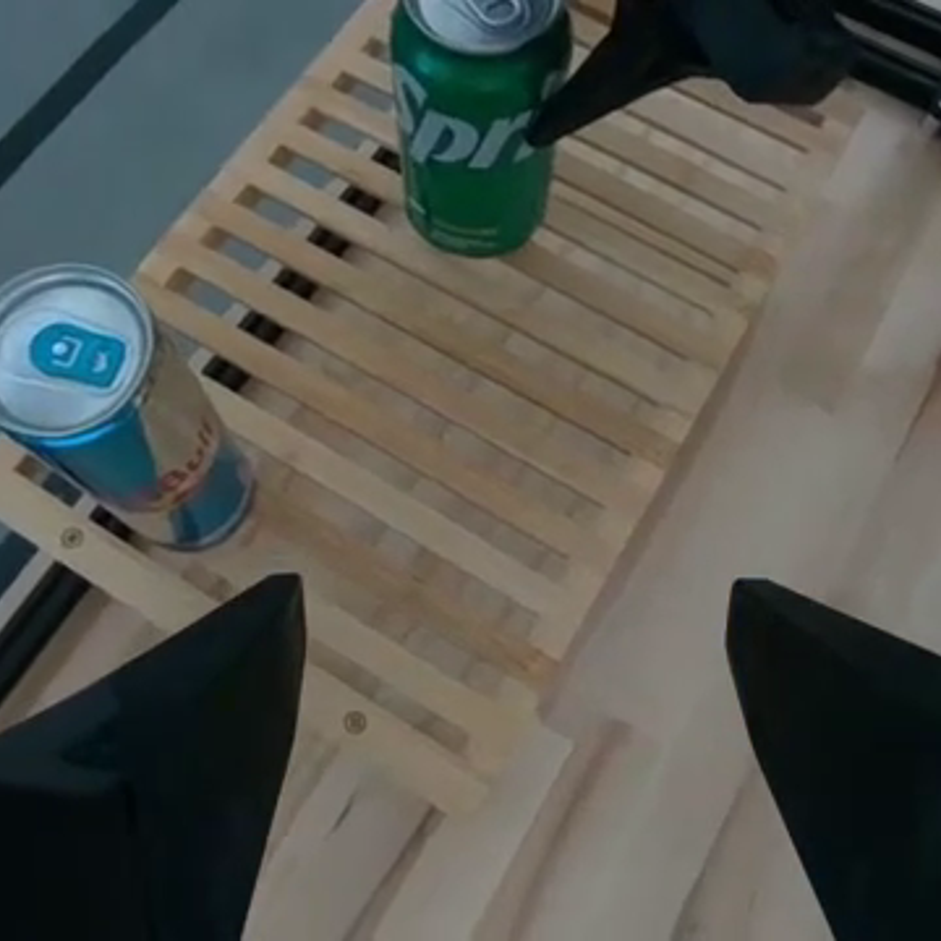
tool tip to the green aluminium can seen at (x=482, y=50), distance please Answer: 23.3 cm.
Compared with the jaws, is the slim can seen at (x=79, y=380) on the left or the right? Answer: Left.
Work out how far the slim can seen at (x=79, y=380) is from the camera's viewpoint. Answer: 22.4 cm.
